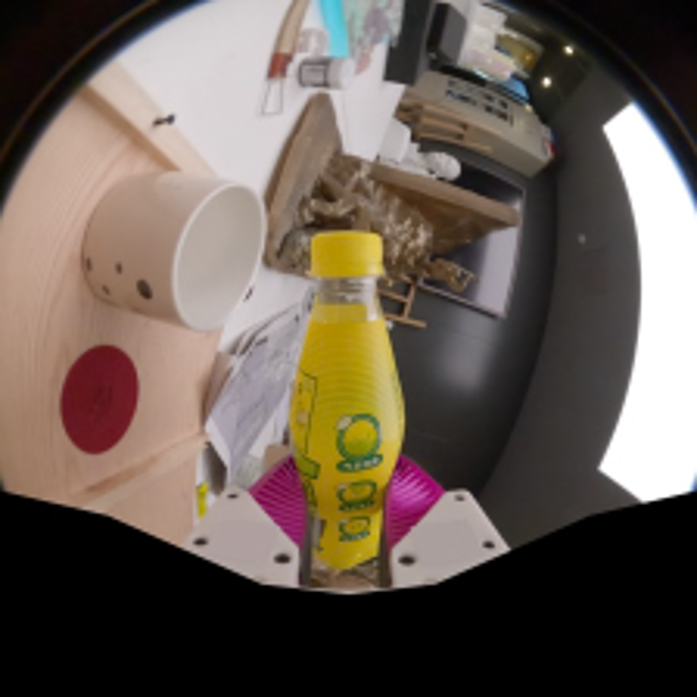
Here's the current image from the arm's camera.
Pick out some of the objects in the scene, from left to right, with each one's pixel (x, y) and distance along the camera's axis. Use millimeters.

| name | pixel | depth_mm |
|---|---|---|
| white cup | [175, 247] | 85 |
| paper sheet | [253, 396] | 488 |
| white figurine | [396, 150] | 1382 |

